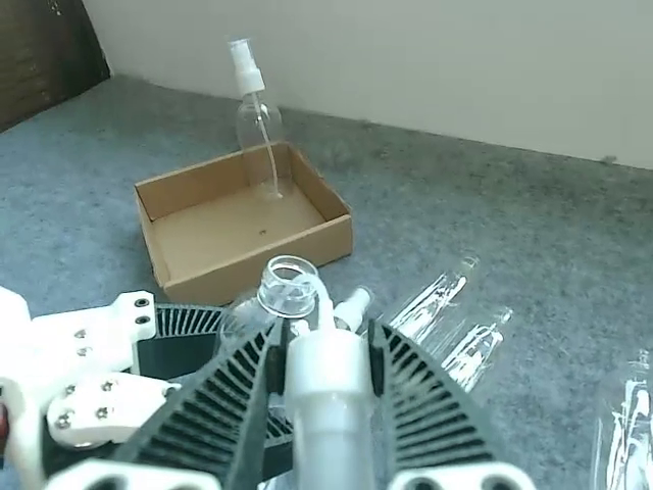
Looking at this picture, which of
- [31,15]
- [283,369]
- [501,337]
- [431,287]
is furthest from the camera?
[31,15]

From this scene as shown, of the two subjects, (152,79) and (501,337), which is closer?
(501,337)

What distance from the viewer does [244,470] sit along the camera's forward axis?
83 mm

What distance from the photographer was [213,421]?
8.9 cm

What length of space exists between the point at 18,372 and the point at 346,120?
48.7cm

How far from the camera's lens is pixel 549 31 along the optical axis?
0.411 m

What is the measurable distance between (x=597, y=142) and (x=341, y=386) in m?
0.446

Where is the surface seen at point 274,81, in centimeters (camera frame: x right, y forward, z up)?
(-8.2, 59.4, 21.2)

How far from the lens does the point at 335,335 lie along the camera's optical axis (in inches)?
4.58

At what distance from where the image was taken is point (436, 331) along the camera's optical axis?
327 millimetres

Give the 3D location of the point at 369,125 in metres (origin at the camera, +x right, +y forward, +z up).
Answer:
(0.038, 0.554, 0.145)

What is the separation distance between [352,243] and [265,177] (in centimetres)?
11.8

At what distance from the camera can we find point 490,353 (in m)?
0.311

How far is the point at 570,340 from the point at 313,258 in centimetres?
19.5

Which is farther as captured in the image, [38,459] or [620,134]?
[620,134]

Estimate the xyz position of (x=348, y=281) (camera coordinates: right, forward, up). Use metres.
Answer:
(0.008, 0.371, -0.029)

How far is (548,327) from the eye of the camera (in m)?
0.323

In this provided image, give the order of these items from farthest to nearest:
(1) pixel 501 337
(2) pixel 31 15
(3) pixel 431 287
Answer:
(2) pixel 31 15, (3) pixel 431 287, (1) pixel 501 337

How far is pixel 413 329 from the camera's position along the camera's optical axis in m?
0.330

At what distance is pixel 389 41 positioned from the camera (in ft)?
1.600

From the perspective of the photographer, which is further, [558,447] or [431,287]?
[431,287]

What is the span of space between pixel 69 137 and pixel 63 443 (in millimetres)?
578

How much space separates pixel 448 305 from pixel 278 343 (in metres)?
0.247
